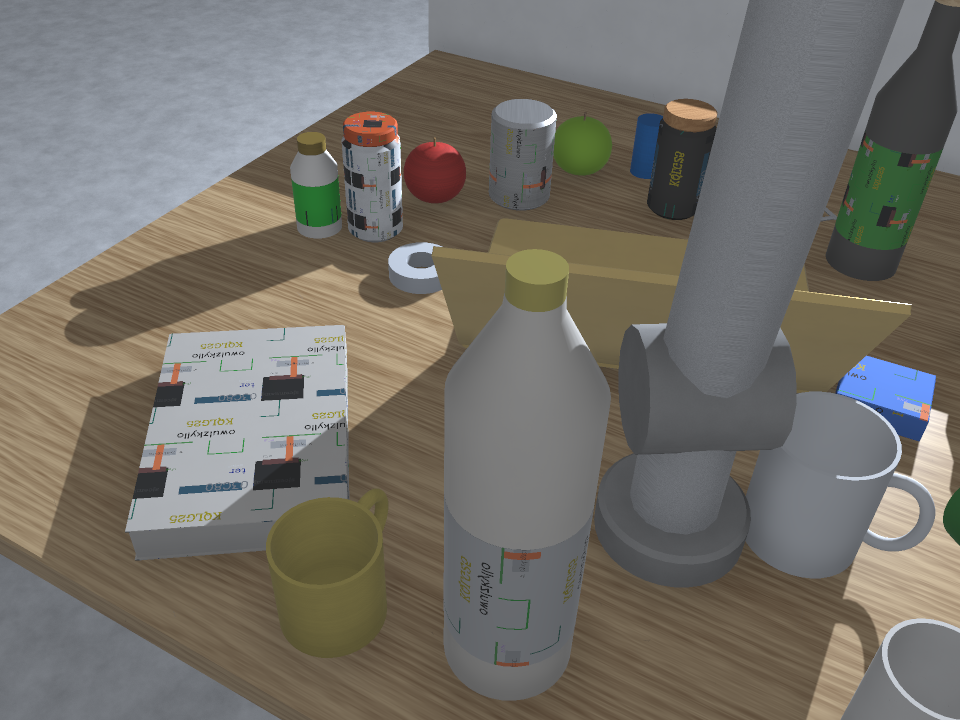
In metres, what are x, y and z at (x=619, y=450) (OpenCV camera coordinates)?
(0.119, 0.077, 0.777)

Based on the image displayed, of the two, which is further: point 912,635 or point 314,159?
point 314,159

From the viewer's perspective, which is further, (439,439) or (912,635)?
(439,439)

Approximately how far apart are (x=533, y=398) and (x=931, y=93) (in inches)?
25.12

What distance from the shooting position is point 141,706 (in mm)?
1260

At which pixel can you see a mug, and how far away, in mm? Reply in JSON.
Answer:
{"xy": [824, 506], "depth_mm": 631}

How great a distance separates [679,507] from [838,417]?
0.485ft

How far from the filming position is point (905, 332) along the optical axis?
916mm

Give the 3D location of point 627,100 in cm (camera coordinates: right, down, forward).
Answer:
(21.5, -37.9, 133.1)

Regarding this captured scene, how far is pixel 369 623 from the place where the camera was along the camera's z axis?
2.016 ft

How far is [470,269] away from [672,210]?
1.481 feet

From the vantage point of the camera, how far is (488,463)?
1.515ft

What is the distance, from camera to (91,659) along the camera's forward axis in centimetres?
131.3

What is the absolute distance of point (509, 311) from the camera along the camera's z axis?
0.44 m

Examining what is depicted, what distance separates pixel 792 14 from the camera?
40.2 centimetres

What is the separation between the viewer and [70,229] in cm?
219.4

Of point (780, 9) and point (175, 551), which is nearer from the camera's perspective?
point (780, 9)

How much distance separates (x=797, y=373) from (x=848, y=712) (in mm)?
314
